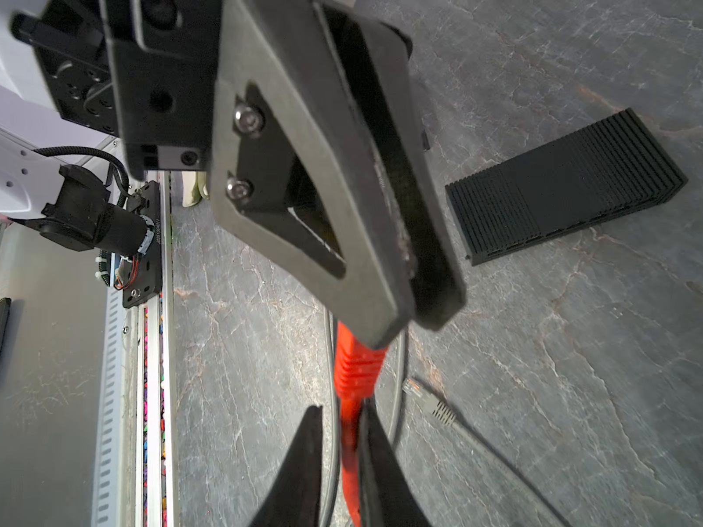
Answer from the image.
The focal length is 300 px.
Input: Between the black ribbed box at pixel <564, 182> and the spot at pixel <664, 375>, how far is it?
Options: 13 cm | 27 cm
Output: 13 cm
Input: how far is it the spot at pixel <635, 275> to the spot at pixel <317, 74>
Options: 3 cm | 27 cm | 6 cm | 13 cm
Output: 27 cm
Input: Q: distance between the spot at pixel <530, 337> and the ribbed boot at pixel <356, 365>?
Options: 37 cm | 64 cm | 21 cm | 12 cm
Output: 21 cm
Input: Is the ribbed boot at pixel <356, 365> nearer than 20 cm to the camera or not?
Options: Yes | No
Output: Yes
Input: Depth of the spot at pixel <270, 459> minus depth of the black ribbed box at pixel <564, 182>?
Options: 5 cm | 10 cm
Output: 5 cm
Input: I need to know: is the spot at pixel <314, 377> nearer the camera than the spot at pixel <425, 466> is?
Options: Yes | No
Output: No
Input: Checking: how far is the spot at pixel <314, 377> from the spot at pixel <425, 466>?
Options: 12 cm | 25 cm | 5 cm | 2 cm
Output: 12 cm
